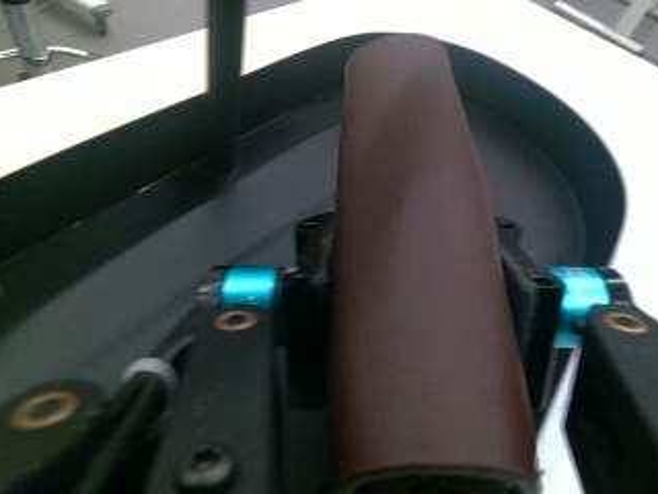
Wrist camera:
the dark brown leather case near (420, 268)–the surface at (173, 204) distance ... 126 millimetres
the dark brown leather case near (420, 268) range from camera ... 71 millimetres
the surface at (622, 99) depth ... 303 millimetres
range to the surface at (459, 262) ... 72 millimetres
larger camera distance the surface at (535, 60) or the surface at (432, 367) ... the surface at (535, 60)
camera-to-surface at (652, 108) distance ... 305 millimetres
